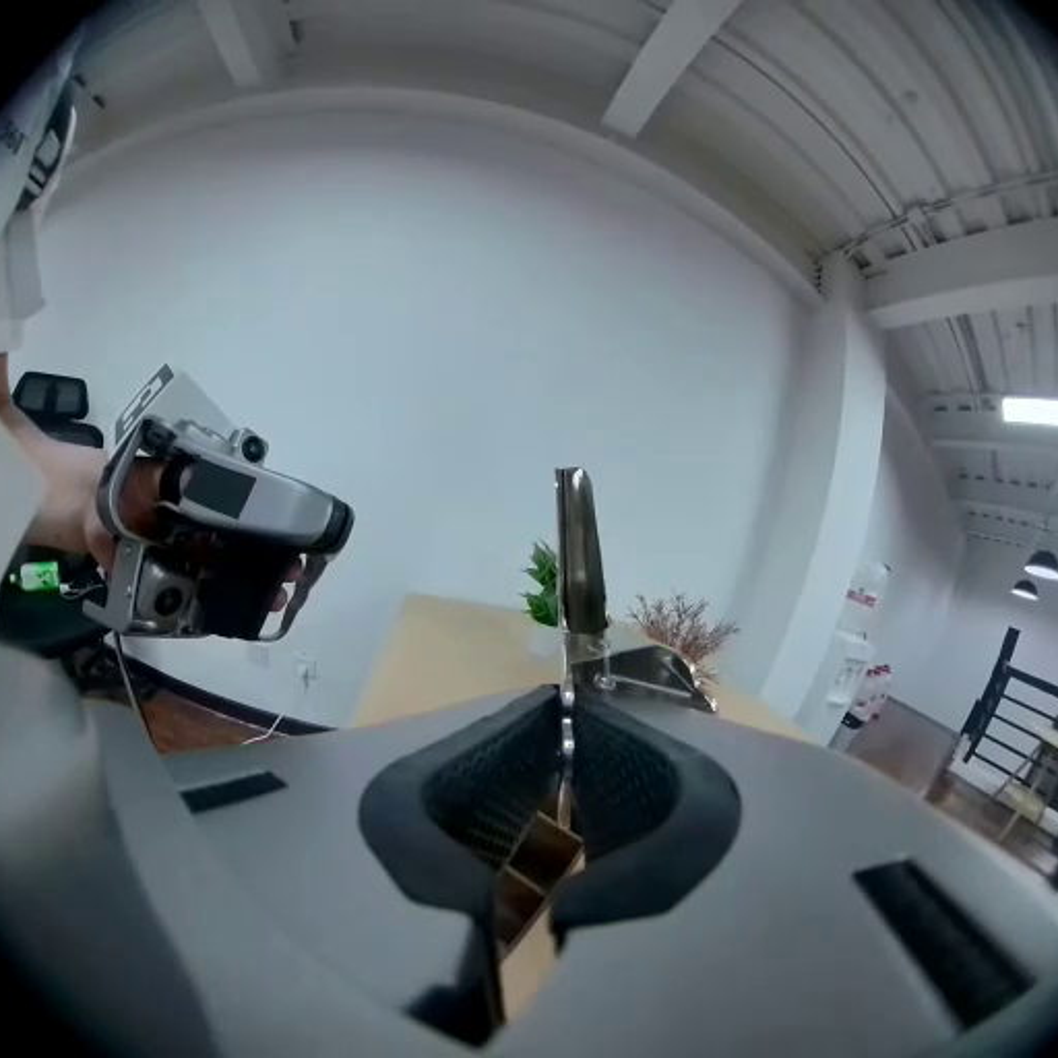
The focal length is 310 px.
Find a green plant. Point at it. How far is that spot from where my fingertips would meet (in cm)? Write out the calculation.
Where the fingertips would meet: at (545, 679), depth ≈ 10.7 cm
Green plant: at (540, 604), depth ≈ 75.5 cm
Ahead = object depth - fingertip depth = 75.5 - 10.7 = 64.8 cm
Right of the fingertips ≈ -5.3 cm
Down from the fingertips ≈ 12.3 cm
Total distance = √(ahead² + right² + down²) = √(64.8² + (-5.3)² + 12.3²) = 66.2 cm
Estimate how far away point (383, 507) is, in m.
0.87
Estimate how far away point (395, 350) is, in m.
0.79
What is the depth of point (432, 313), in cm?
79.9
